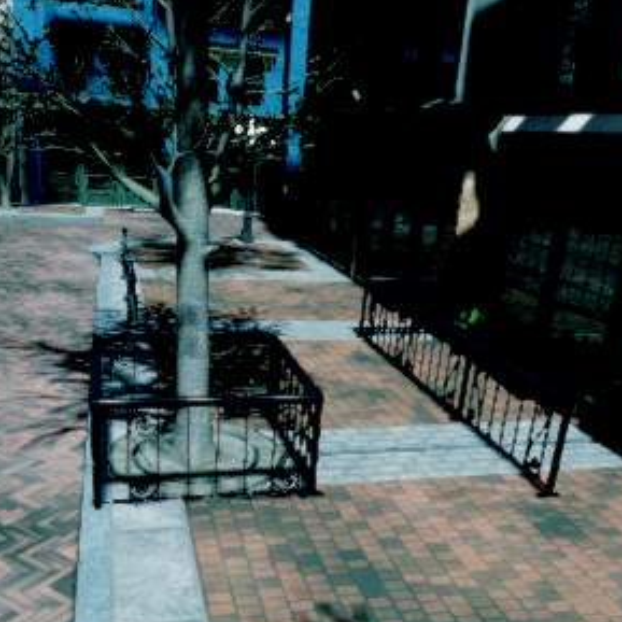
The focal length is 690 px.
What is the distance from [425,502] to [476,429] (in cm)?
196

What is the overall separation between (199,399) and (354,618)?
2.25 meters

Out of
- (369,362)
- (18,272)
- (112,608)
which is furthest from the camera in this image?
(18,272)

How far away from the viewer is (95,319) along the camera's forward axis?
12.0m

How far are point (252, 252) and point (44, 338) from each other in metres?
9.88

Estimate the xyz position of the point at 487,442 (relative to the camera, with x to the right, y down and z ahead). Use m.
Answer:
(2.09, 1.60, 8.04)

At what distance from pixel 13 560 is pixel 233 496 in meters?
1.93

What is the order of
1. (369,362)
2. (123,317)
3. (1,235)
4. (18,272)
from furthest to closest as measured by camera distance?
(1,235), (18,272), (123,317), (369,362)

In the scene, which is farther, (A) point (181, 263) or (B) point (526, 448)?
(B) point (526, 448)

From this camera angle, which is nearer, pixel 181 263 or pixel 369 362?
pixel 181 263

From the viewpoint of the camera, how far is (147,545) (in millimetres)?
5410

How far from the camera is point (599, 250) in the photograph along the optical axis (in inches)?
382

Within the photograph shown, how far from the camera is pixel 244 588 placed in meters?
4.98

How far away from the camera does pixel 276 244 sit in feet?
73.3

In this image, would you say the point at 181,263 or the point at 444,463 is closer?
the point at 181,263

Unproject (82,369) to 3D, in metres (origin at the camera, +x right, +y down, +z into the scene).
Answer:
(-3.32, 0.90, 9.92)

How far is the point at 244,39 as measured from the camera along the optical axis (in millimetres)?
15666

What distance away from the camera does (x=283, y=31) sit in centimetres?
2884

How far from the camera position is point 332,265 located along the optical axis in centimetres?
2048

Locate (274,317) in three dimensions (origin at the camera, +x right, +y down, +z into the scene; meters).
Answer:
(-0.70, 0.21, 13.22)

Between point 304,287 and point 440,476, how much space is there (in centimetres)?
952

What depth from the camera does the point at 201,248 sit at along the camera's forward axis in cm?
656

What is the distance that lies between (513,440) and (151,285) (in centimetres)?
982
